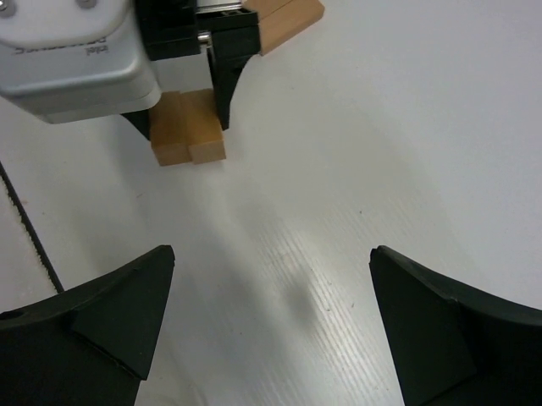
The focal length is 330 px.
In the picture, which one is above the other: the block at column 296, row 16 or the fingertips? the block at column 296, row 16
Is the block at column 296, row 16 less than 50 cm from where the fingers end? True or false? true
